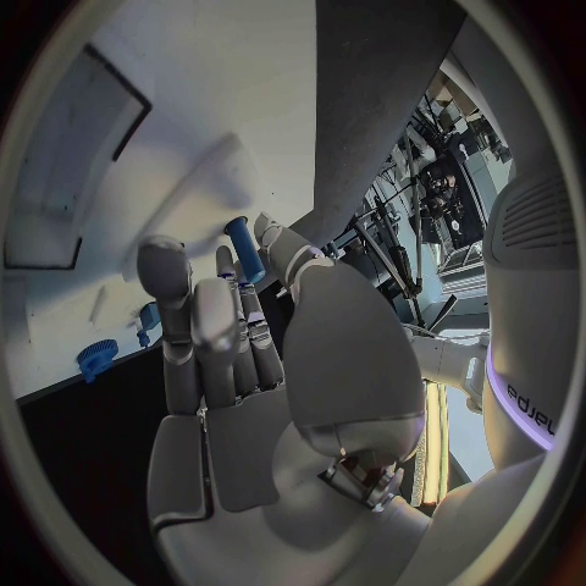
### Camera distance of the spot at <173, 198>?
About 7.1 cm.

### Which of these two is further from the camera: the spot at <209, 162>, the spot at <253, 266>?
My answer is the spot at <253, 266>.

### Which is farther away in this picture, the small blue cylindrical peg at <243, 248> or the spot at <375, 215>?
It's the spot at <375, 215>.

### depth from camera for the spot at <275, 119>
Somewhere near 7.1 cm.

### Check if the spot at <346, 169> is closer to camera than the spot at <258, 123>.
no

